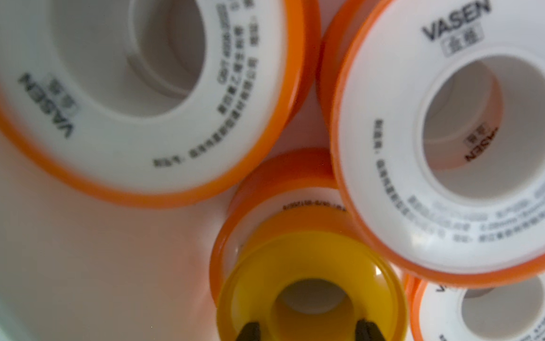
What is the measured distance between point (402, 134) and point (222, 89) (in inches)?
1.54

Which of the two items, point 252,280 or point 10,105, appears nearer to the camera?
point 10,105

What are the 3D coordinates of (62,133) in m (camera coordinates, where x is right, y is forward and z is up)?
(-0.044, 0.075, 0.008)

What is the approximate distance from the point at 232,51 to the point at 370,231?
0.157 ft

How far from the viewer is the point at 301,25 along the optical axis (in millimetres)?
60

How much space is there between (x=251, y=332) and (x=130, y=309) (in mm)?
34

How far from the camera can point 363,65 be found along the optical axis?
0.205 ft

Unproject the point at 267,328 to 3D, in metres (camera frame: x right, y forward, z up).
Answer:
(-0.001, 0.100, -0.045)

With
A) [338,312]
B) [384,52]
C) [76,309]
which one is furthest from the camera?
[338,312]

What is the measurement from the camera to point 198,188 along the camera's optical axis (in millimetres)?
75

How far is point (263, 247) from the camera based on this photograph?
9.4 centimetres

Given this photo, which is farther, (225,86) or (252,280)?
(252,280)

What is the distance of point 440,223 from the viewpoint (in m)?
0.071

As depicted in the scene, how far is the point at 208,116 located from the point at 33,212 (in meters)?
0.047

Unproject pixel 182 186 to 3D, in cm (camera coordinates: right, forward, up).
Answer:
(-1.9, 7.6, -0.3)

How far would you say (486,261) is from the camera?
7.2 cm

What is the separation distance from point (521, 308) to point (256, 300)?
10.0cm

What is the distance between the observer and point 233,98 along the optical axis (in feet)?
0.219

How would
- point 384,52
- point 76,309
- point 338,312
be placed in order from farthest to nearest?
1. point 338,312
2. point 76,309
3. point 384,52

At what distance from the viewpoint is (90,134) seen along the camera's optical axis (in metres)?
0.074

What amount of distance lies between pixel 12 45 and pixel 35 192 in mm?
31

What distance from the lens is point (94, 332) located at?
86 millimetres

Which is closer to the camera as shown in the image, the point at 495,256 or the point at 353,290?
the point at 495,256
